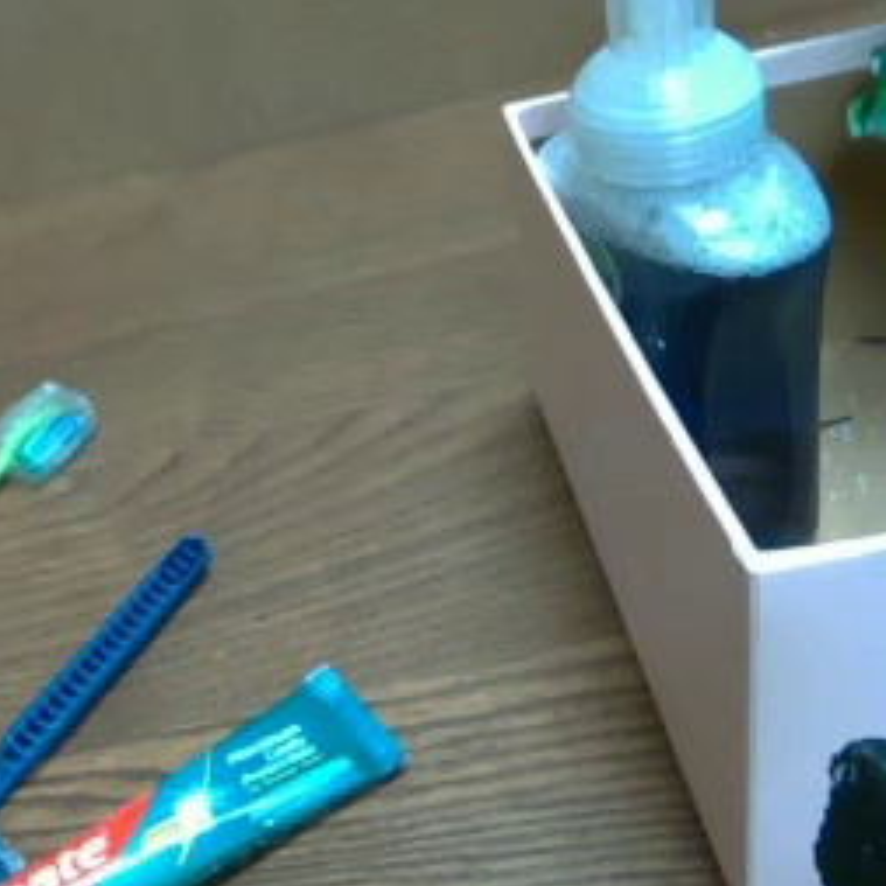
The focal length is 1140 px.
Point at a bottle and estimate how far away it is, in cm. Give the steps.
Pixel: (698, 211)
Endpoints: (586, 241), (813, 181)
Span in pixels = sqrt((813 - 586)**2 + (241 - 181)**2) = 235 px
True span ~ 5.0 cm
Depth = focal length * true span / span in pixels = 1140 * 5.0 / 235 = 24.3 cm
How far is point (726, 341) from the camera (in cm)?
25.4
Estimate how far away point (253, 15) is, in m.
0.558
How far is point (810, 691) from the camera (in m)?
0.183
